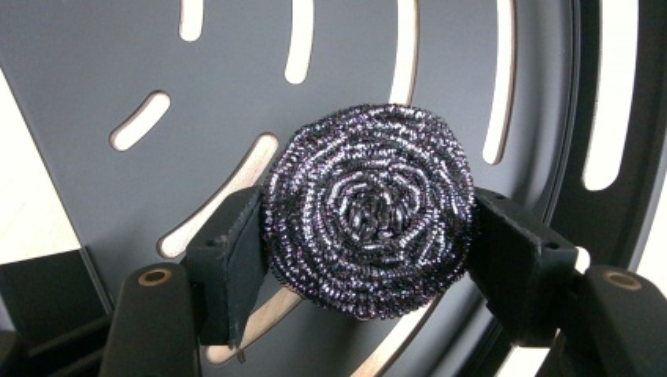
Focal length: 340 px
Q1. dist the steel scourer seen at 370,208 to point 22,263, in inches? No need to be exact. Number only.
A1. 4

Q2. Which is the far one, point 241,148 or the steel scourer seen at 370,208?
A2. point 241,148

Q3. Determine whether point 307,139 or point 16,150 is closer to the camera.
A3. point 307,139

Q4. So which is further, point 49,245 or point 301,226?
A4. point 49,245

